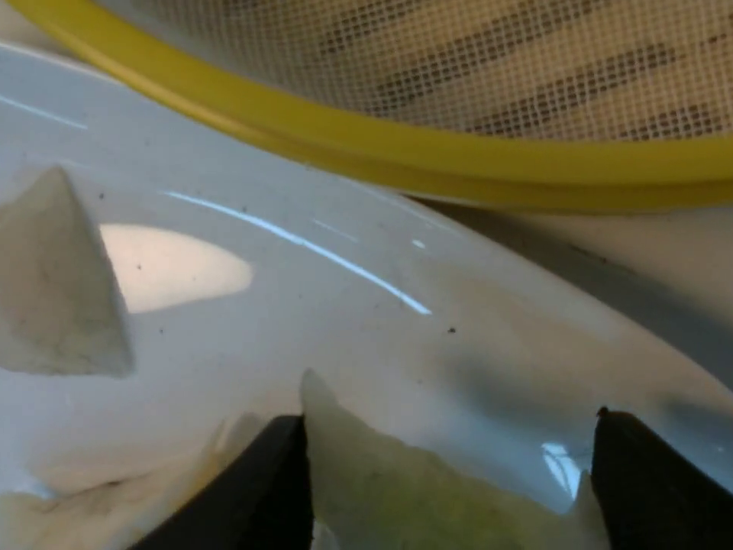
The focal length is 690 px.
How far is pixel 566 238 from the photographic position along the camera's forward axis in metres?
0.15

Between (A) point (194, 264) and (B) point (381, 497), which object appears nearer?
(B) point (381, 497)

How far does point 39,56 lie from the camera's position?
15.7 cm

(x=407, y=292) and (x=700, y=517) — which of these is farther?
(x=407, y=292)

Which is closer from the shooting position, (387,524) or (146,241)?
(387,524)

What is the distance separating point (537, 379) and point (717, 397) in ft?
0.12

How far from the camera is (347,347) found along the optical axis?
0.531ft

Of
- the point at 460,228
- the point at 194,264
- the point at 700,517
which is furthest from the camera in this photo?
the point at 194,264

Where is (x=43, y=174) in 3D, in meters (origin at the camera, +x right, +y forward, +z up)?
(-0.077, 0.175, 0.024)

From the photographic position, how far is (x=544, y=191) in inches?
3.71

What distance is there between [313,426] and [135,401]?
0.05 m

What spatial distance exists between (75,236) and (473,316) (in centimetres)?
9.7

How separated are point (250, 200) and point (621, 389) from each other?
0.09 meters

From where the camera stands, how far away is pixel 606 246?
0.15 metres

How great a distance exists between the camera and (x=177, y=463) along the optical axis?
0.17 metres

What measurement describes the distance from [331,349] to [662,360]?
2.88 inches

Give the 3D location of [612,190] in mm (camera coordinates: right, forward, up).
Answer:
(33, 91, 11)

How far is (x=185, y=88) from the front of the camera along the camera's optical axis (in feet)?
0.32

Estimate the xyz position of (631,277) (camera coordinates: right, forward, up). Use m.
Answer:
(0.060, 0.153, -0.001)

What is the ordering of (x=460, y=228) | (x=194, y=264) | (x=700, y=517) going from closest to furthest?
1. (x=700, y=517)
2. (x=460, y=228)
3. (x=194, y=264)

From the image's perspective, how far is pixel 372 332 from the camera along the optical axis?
160 millimetres

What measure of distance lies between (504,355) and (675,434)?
38mm

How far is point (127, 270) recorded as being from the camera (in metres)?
0.17
